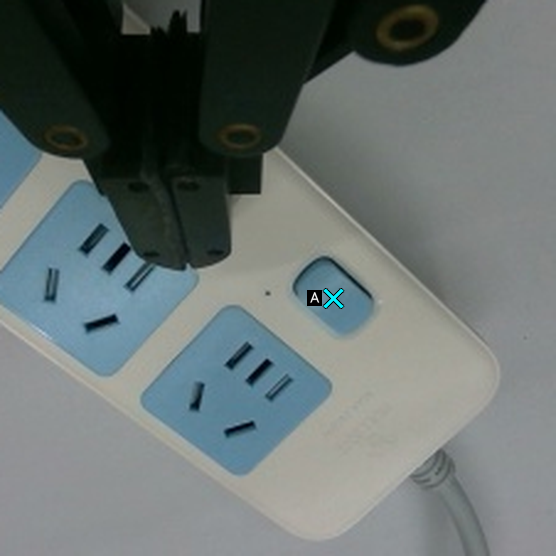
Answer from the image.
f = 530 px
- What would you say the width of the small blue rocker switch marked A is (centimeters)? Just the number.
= 1.2
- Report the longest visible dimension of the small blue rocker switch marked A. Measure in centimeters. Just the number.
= 1.8
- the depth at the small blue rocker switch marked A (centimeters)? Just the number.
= 11.9
